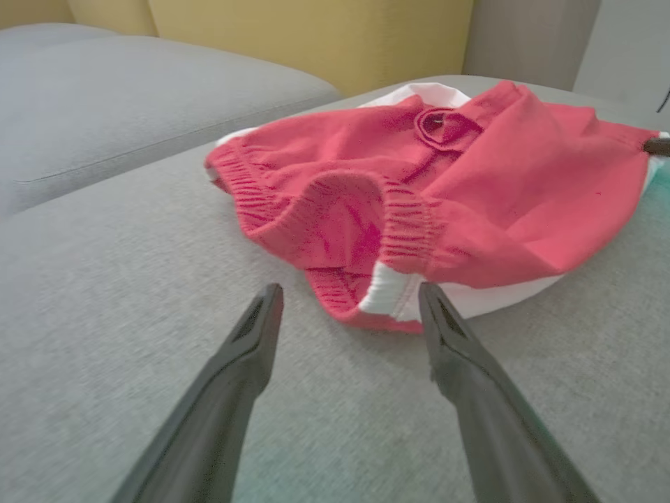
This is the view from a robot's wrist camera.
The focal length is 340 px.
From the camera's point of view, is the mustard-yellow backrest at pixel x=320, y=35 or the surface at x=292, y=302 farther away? the mustard-yellow backrest at pixel x=320, y=35
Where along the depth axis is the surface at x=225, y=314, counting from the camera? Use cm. 15.5 cm
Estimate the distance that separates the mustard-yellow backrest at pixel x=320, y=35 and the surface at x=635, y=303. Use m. 0.779 m
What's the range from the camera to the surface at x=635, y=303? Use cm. 16.5 cm
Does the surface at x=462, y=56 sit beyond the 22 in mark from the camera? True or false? true
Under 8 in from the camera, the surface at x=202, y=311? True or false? true
